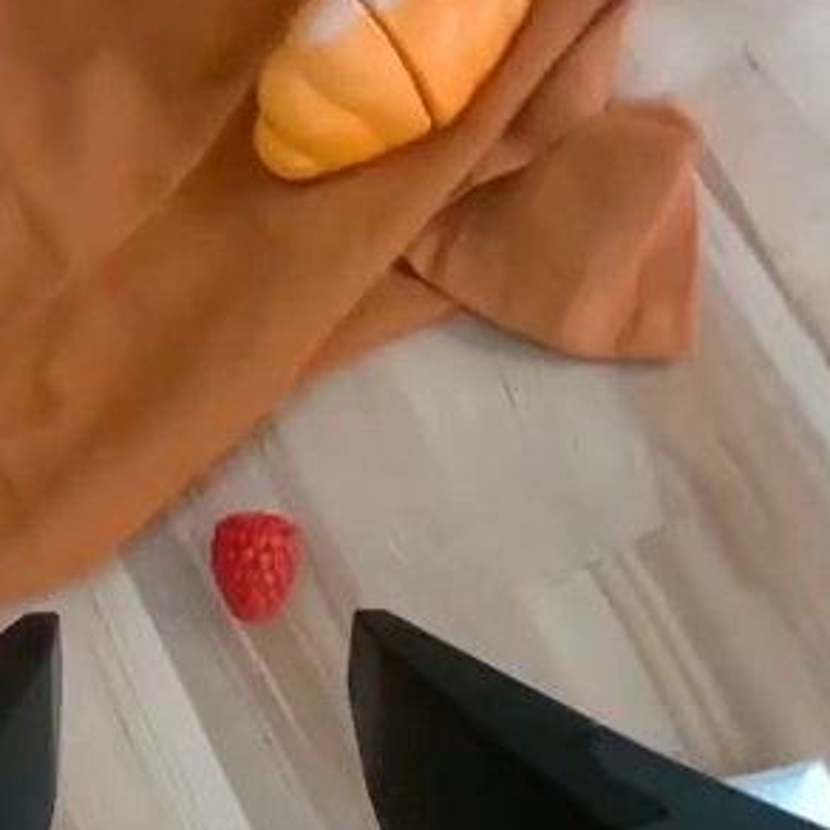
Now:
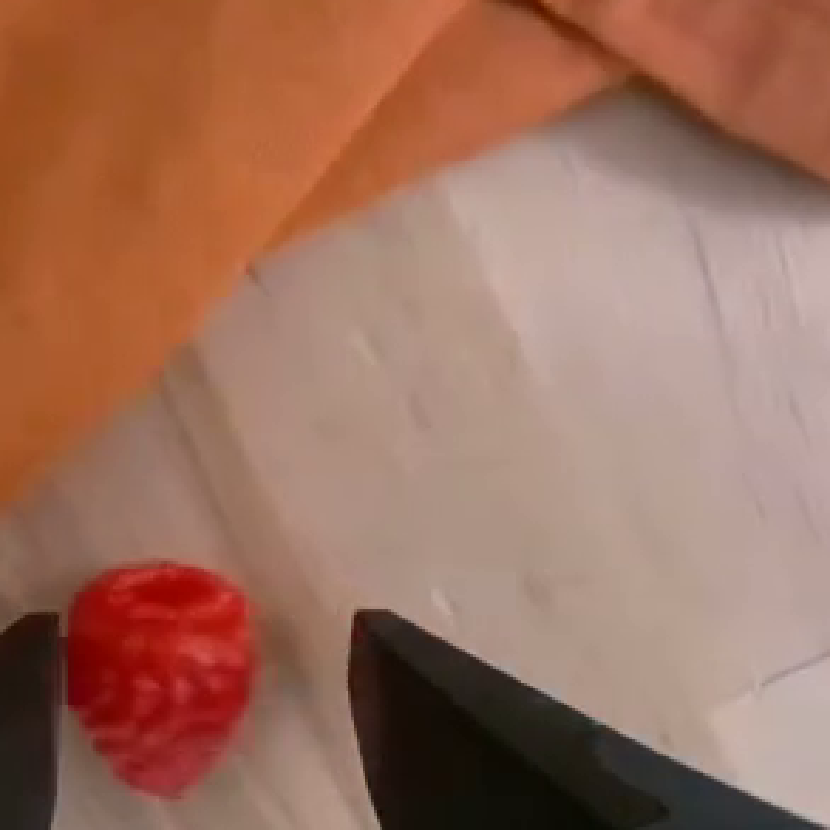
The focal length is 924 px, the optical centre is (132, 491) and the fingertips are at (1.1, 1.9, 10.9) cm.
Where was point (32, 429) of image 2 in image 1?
[201, 449]
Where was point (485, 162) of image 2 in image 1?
[402, 342]
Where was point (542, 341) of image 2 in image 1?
[432, 419]
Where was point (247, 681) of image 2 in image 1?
[293, 569]
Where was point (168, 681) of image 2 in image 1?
[256, 564]
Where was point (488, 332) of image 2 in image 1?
[407, 415]
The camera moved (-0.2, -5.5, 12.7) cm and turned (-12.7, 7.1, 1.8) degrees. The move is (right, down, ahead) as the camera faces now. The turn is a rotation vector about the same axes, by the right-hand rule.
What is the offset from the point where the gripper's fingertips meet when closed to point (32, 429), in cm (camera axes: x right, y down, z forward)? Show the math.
Same point in image 1: (201, 449)
Lens distortion: small
With the camera's turn undone = (201, 449) rotated by (12.7, -7.1, -1.8) degrees = (82, 238)
Parallax in y = 238 - 429 = -191 px
Pixels from centre = 238 - 491 = -253 px
Depth = (focal length * move down - pixels from centre * move ahead) / parallax = (924 * (-5.5) - (-253) * 12.7) / (-191) = (-5082 - (-3213.1)) / (-191) = -1868.9 / (-191) = 9.8 cm
Right of the camera = (x - centre x) * depth / focal length = (32 - 132) * 9.8 / 924 = -1.1 cm
Down from the camera = (y - centre y) * depth / focal length = (429 - 491) * 9.8 / 924 = -0.7 cm
From the fingertips = (right, down, depth) - fingertips = (-1.1, -0.7, 9.8) - (1.1, 1.9, 10.9) = (-2.2, -2.6, -1.1) cm
Would the fingertips close on that exact spot? no
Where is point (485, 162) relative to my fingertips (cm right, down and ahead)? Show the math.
Same point in image 1: (402, 342)
Lens distortion: small
With the camera's turn undone = (402, 342) rotated by (12.7, -7.1, -1.8) degrees = (286, 121)
Parallax in x = 286 - 485 = -199 px
Pixels from centre = 286 - 132 = 154 px
Depth = (focal length * move right - pixels from centre * move ahead) / parallax = (924 * (-0.2) - 154 * 12.7) / (-199) = (-184.8 - 1955.8) / (-199) = -2140.6 / (-199) = 10.8 cm
Right of the camera = (x - centre x) * depth / focal length = (485 - 132) * 10.8 / 924 = 4.1 cm
Down from the camera = (y - centre y) * depth / focal length = (162 - 491) * 10.8 / 924 = -3.8 cm
From the fingertips = (right, down, depth) - fingertips = (4.1, -3.8, 10.8) - (1.1, 1.9, 10.9) = (3.0, -5.7, -0.1) cm
Would the fingertips close on that exact spot? no
